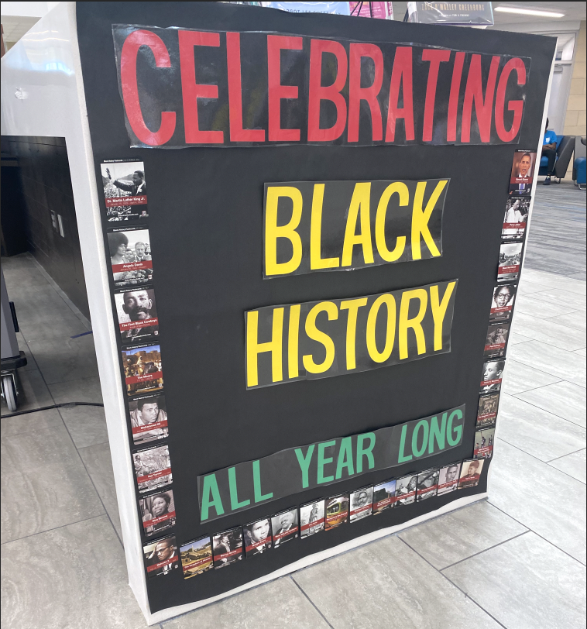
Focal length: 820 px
Query: When you look at this picture and think about how far things are from the camera, which would you say is nearer, the yellow 'history' lettering @ column 348, row 334 or the angela davis card @ column 130, row 256?
(a) the angela davis card
(b) the yellow 'history' lettering
Result: (a)
Query: does point column 56, row 537 exceed 1 m in distance from the camera
(a) No
(b) Yes
Result: (b)
Query: Give the 3D distance separating the yellow 'history' lettering @ column 348, row 334 and the angela davis card @ column 130, row 256.
(a) 0.52 m
(b) 0.73 m
Result: (a)
Query: Does point column 382, row 198 or point column 475, row 332 sit farther from the camera?
(a) point column 382, row 198
(b) point column 475, row 332
Result: (b)
Query: What depth would a depth sensor at the camera report for point column 263, row 390?
(a) 1.75 m
(b) 1.13 m
Result: (a)
Query: Please give distance of point column 263, row 390 from point column 56, row 537.
(a) 0.70 m
(b) 0.36 m
Result: (a)
